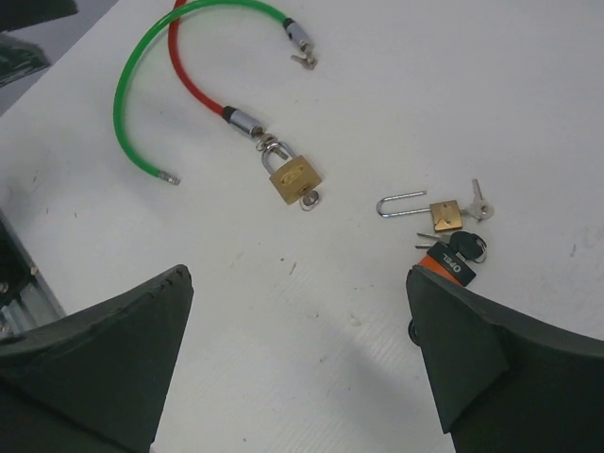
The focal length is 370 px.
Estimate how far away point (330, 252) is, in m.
0.391
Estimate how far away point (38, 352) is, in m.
0.063
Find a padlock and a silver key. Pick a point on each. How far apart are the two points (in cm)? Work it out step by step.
Padlock: at (296, 178), depth ≈ 41.2 cm
Silver key: at (481, 209), depth ≈ 35.8 cm
Offset in the image plane ≈ 18.6 cm
Depth offset = 41.2 − 35.8 = 5.4 cm
Straight-line distance = √(offset in the image plane² + depth offset²) = √(18.6² + 5.4²) = 19.4 cm
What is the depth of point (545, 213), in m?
0.346
